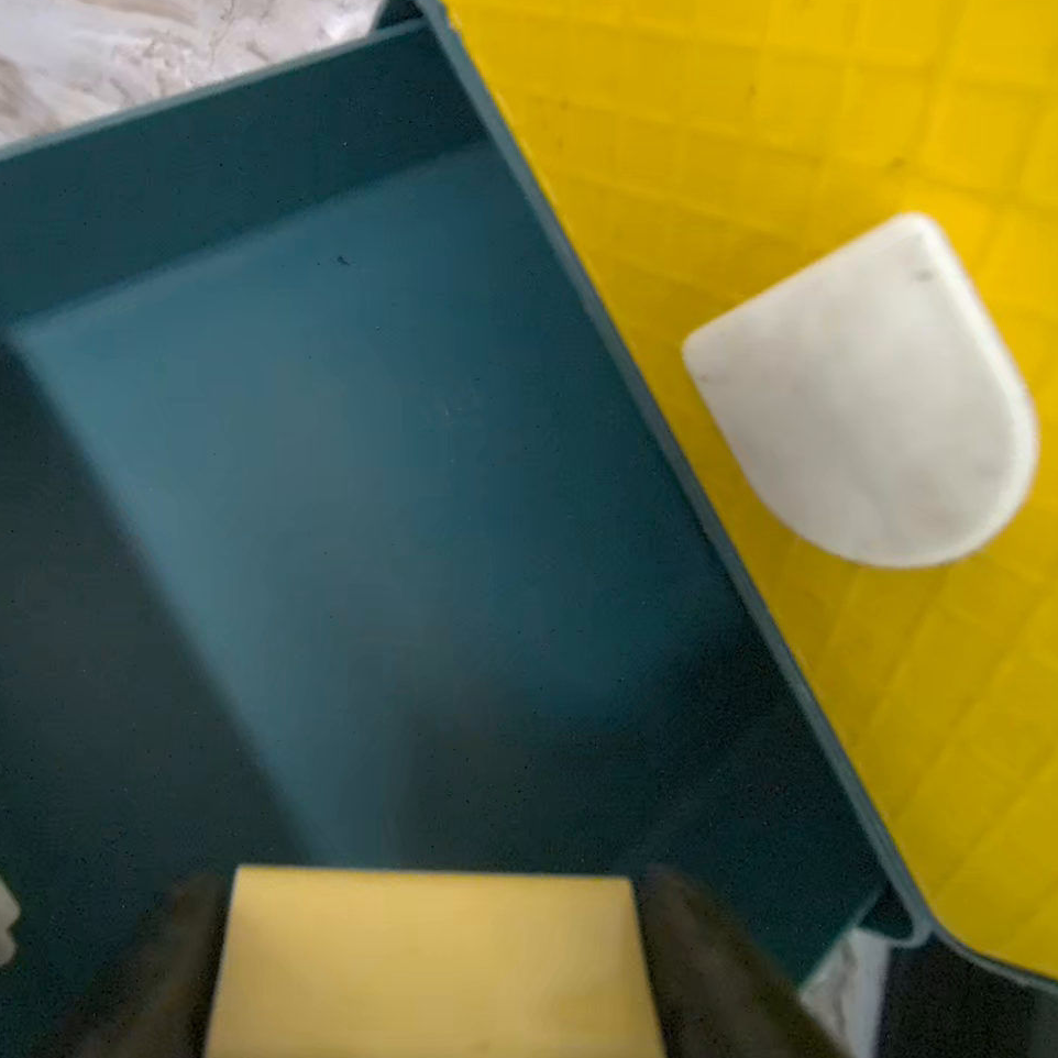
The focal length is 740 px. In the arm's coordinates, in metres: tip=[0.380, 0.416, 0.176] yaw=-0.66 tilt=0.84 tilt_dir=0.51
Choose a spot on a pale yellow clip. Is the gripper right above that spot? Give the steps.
Pale yellow clip: at (432, 978)
Going straight down, the gripper lands at: (442, 912)
Offset right in the image ≈ -0.008 m
Offset up in the image ≈ -0.003 m
Image right, in the arm's axes = (cos(yaw), sin(yaw)) = (cos(-0.66), sin(-0.66)) = (0.790, -0.613)
Image up, in the arm's axes = (-sin(yaw), cos(yaw)) = (0.613, 0.790)
Move = offset right × image right + offset up × image up = -0.008 × (0.790, -0.613) + (-0.003) × (0.613, 0.790) = (-0.008, 0.003) m
New position = tip + move = (0.380, 0.416) + (-0.008, 0.003) = (0.372, 0.419) m
Distance to move = √((-0.008)² + 0.003²) = 0.009 m
Lined up (within 0.02 m)? 0.009 < 0.02, so yes
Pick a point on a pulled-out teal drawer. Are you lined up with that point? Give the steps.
Pulled-out teal drawer: at (265, 474)
Going straight down, the gripper lands at: (442, 912)
Offset right in the image ≈ -0.015 m
Offset up in the image ≈ 0.073 m
Image right, in the arm's axes = (cos(yaw), sin(yaw)) = (cos(-0.66), sin(-0.66)) = (0.790, -0.613)
Image up, in the arm's axes = (-sin(yaw), cos(yaw)) = (0.613, 0.790)
Move = offset right × image right + offset up × image up = -0.015 × (0.790, -0.613) + 0.073 × (0.613, 0.790) = (0.033, 0.067) m
New position = tip + move = (0.380, 0.416) + (0.033, 0.067) = (0.413, 0.483) m
Distance to move = √(0.033² + 0.067²) = 0.075 m
Lined up (within 0.02 m)? 0.075 ≥ 0.02, so no
